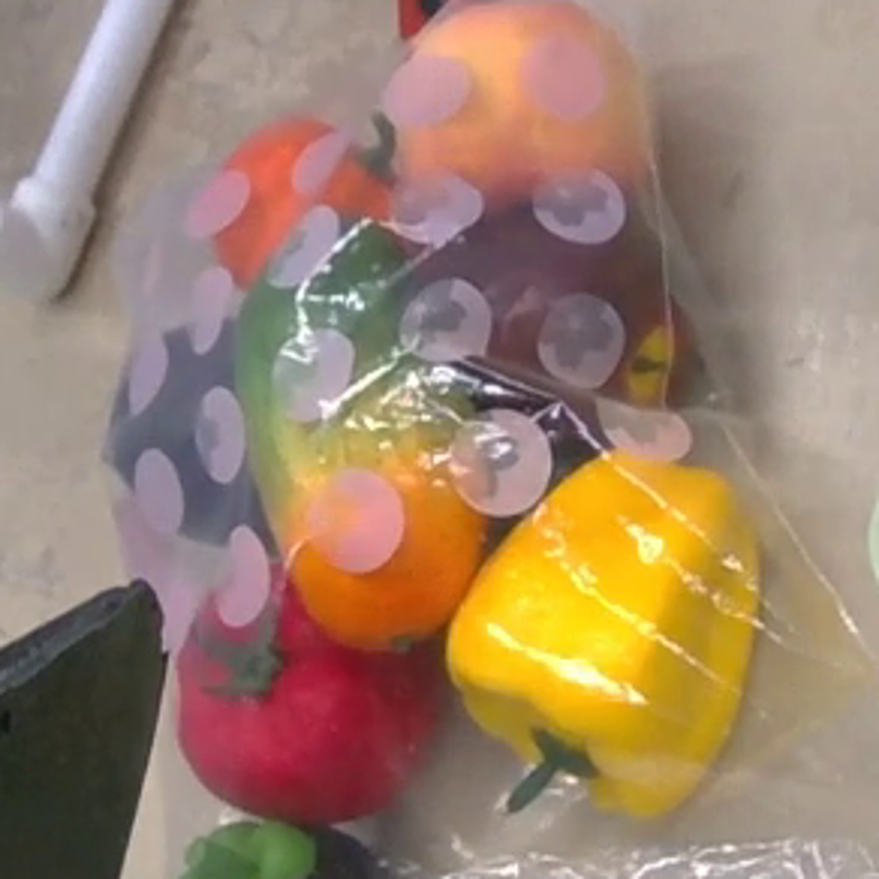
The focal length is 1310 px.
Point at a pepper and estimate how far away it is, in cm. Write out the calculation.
Location: (603, 633)
Edge pixels: (590, 792), (614, 453)
Apparent span = √((614 - 590)² + (792 - 453)²) = 340 px
Actual span ≈ 9.1 cm
Depth = focal length · actual span / apparent span = 1310 · 9.1 / 340 = 35.1 cm
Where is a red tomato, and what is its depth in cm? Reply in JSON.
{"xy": [308, 711], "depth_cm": 35.9}
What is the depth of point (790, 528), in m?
0.38
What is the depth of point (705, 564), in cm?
33.7
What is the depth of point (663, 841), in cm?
36.3
